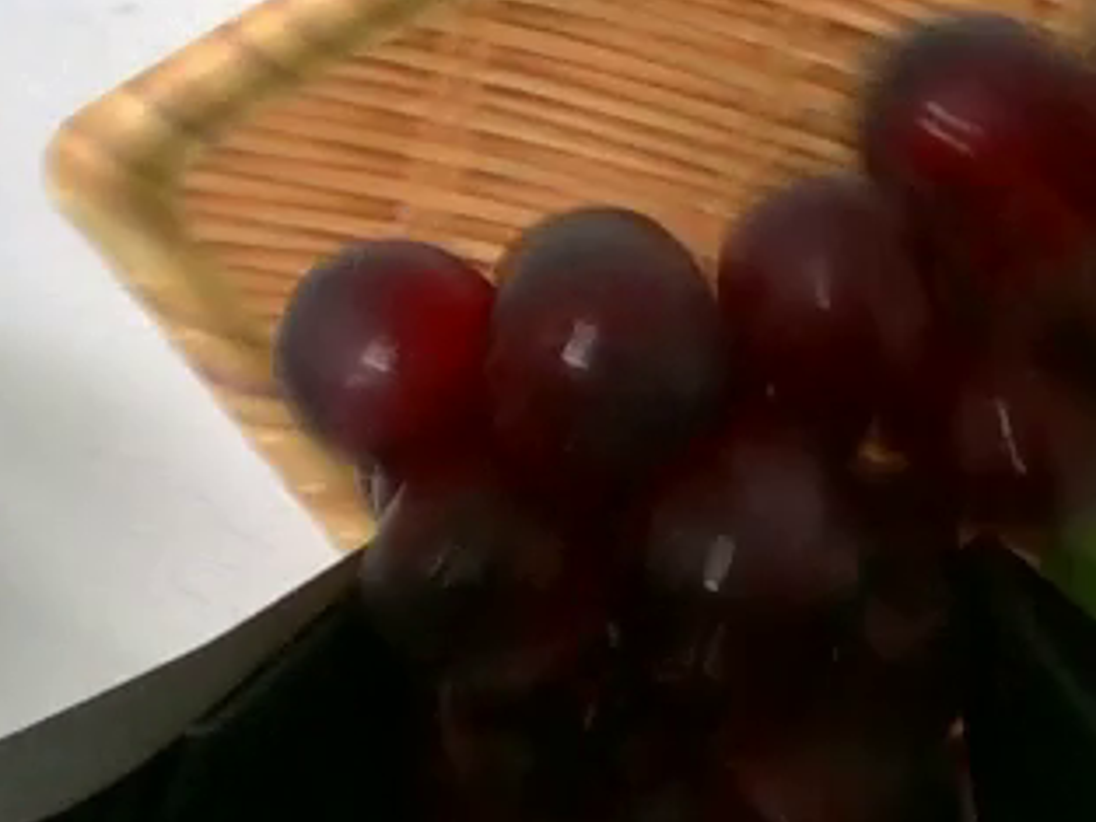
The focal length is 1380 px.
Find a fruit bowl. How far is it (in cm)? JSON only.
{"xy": [642, 22], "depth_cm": 18.6}
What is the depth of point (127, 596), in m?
0.285
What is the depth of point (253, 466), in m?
0.264
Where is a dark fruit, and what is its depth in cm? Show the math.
Location: (383, 327)
Endpoints: (370, 467), (391, 244)
Size in pixels = √((391 - 370)² + (467 - 244)²) = 224 px
Physical size ≈ 2.0 cm
Depth = focal length × physical size / size in pixels = 1380 × 2.0 / 224 = 12.3 cm
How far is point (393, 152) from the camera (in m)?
0.192
